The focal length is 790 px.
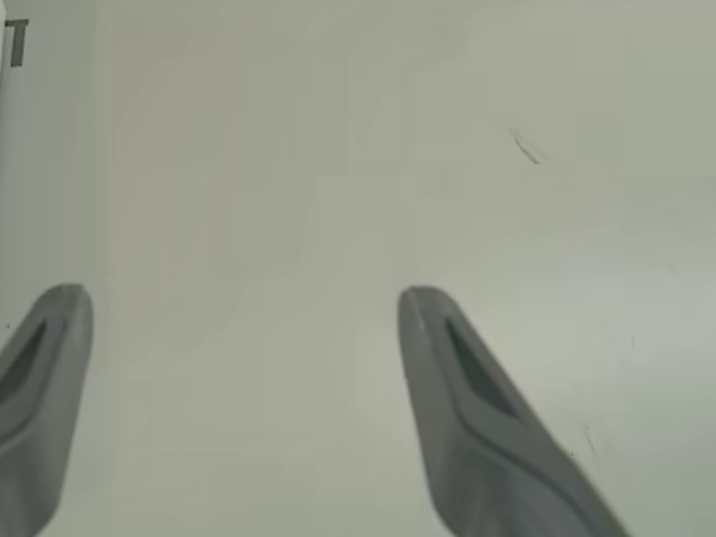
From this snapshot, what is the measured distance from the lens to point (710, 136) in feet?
2.391

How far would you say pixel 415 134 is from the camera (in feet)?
2.284

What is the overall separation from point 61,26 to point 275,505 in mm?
532

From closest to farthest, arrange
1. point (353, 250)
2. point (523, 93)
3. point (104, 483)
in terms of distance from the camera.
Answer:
point (104, 483), point (353, 250), point (523, 93)

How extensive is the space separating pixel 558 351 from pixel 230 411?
22.7 centimetres

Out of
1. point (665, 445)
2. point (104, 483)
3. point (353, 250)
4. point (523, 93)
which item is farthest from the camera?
point (523, 93)

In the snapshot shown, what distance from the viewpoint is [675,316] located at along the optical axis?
60.0cm

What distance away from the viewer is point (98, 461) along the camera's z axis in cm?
47.7

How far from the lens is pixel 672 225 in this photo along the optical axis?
25.88 inches

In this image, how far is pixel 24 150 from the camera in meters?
0.636

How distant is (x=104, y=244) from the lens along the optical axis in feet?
1.914

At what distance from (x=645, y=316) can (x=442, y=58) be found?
1.024 feet

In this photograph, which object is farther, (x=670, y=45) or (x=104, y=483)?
(x=670, y=45)

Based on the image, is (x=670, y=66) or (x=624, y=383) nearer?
(x=624, y=383)

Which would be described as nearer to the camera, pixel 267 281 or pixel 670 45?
pixel 267 281

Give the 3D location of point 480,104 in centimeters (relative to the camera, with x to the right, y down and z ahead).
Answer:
(10.6, -14.8, 72.9)

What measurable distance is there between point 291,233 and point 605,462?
0.865 feet

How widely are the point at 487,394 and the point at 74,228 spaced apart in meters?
0.554

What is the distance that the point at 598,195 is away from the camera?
0.671 metres

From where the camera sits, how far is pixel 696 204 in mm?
674

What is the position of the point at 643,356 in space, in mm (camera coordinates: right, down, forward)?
(188, 58, 576)

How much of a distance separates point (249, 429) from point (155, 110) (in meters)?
0.323

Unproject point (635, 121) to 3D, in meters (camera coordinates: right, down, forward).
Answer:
(0.236, -0.129, 0.732)
